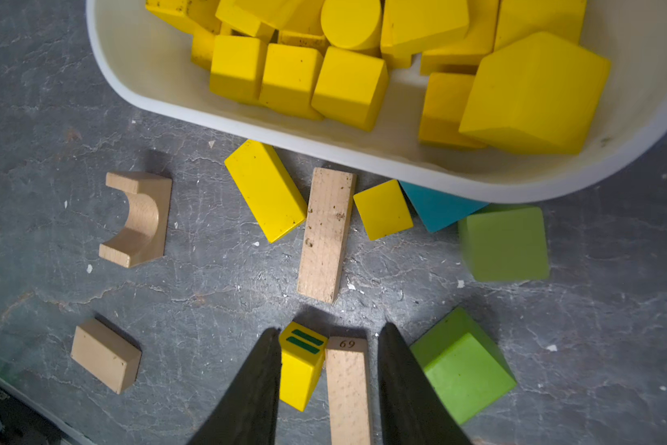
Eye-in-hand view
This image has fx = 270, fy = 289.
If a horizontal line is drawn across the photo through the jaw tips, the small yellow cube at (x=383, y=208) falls above it.
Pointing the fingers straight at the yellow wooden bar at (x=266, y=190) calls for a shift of 3.9 centimeters to the left and 1.2 centimeters up.
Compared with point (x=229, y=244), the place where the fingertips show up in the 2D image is lower.
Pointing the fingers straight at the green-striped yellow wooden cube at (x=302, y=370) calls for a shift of 1.5 centimeters to the left and 6.7 centimeters down.
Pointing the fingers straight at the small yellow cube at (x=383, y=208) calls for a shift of 2.9 centimeters to the right and 1.8 centimeters up.
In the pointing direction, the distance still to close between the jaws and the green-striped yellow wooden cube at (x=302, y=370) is 3.5 centimeters.
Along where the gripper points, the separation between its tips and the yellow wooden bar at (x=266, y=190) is 9.4 centimeters.
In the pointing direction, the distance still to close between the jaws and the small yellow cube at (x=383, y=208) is 6.2 centimeters.
